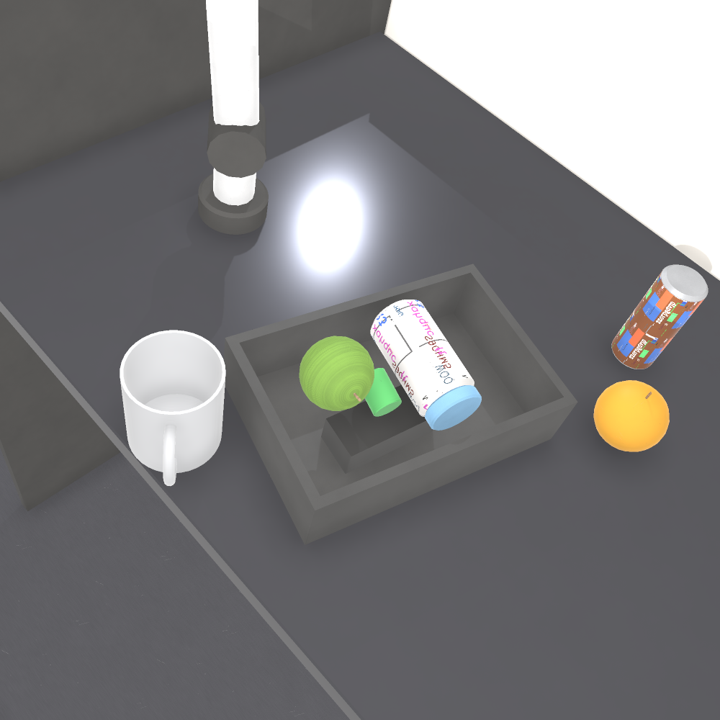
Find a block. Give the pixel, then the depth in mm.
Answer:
(372, 433), 774 mm

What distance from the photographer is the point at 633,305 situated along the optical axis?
39.40 inches

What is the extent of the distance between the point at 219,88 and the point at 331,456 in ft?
1.298

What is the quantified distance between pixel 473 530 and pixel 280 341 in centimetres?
27.0

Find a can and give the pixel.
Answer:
(659, 316)

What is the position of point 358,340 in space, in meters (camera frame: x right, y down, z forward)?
(-0.001, -0.021, 0.878)

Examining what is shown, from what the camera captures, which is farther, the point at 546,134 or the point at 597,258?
the point at 546,134

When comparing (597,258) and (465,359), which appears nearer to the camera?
(465,359)

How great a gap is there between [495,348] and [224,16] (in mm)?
441

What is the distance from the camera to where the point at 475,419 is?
0.850 m

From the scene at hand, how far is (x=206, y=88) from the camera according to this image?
3.535 feet

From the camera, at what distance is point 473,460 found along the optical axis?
781mm

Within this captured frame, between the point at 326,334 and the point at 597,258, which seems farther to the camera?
the point at 597,258

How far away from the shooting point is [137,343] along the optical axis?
706 millimetres

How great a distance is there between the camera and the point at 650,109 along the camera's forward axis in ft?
3.377

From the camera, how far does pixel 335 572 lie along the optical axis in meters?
0.724

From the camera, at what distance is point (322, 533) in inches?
28.91

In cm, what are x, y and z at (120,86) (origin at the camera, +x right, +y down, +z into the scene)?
(-29.6, -33.8, 97.0)

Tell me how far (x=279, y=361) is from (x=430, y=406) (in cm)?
17.6
